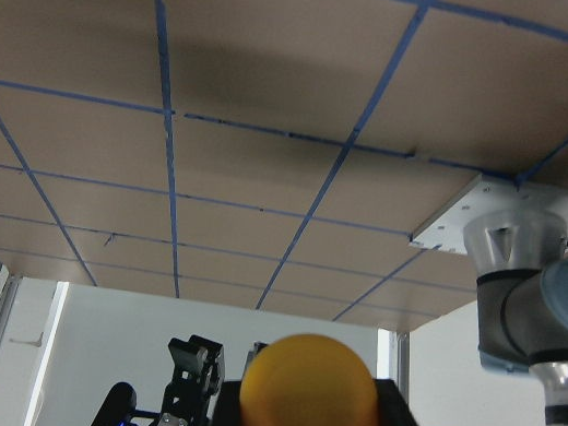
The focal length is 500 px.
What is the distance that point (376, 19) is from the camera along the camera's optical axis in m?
0.481

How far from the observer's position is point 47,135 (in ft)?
2.391

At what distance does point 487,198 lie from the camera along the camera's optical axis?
74.9 centimetres

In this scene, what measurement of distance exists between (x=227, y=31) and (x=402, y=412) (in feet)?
1.492

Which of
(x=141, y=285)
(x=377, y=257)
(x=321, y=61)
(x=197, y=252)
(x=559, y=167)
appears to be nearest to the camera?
(x=321, y=61)

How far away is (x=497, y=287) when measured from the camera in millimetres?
741

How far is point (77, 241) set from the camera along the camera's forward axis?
1.144 meters

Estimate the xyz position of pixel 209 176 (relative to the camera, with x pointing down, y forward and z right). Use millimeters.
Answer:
(-58, 794, -118)

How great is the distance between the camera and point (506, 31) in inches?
18.93

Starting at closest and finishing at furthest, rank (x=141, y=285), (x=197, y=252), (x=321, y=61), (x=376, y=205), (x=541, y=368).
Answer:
(x=321, y=61) < (x=541, y=368) < (x=376, y=205) < (x=197, y=252) < (x=141, y=285)

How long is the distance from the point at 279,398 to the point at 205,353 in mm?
265

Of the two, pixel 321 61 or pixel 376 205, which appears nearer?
pixel 321 61

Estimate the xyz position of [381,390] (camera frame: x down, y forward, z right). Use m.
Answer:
(0.052, 0.146, 0.028)

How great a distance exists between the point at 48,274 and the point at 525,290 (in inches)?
48.79

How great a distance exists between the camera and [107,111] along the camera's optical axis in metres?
0.660

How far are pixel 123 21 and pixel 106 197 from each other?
0.454m

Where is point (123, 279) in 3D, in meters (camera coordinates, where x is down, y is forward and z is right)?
(0.184, 1.391, -0.445)

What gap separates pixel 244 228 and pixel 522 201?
0.485 m

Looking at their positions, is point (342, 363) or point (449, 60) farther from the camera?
point (449, 60)

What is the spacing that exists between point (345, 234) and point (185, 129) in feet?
1.325

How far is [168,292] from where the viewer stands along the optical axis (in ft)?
4.822

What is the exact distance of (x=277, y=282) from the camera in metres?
1.277
